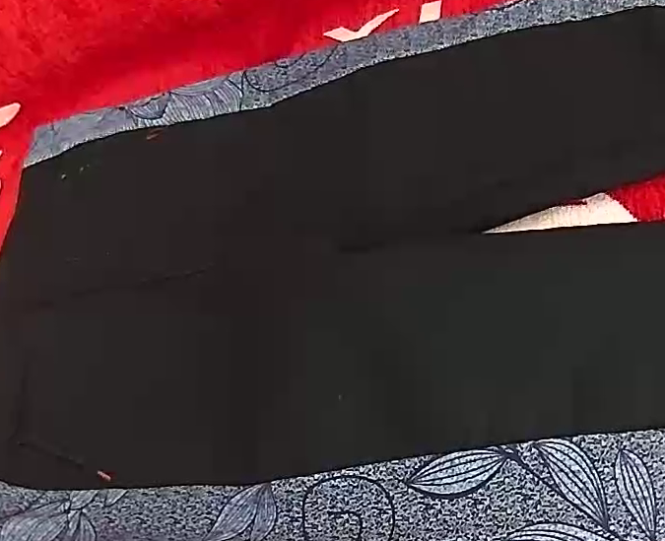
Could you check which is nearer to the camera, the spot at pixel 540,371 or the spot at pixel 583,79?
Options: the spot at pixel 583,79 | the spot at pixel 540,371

the spot at pixel 540,371

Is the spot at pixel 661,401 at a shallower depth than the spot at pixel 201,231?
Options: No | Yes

Yes

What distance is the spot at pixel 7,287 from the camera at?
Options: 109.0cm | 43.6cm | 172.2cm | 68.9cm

43.6cm

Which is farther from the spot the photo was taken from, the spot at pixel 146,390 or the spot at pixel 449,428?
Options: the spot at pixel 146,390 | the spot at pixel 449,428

the spot at pixel 146,390

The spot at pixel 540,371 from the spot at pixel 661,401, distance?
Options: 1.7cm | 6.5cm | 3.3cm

6.5cm

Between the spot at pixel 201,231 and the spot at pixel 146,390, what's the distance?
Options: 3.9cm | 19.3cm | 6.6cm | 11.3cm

11.3cm

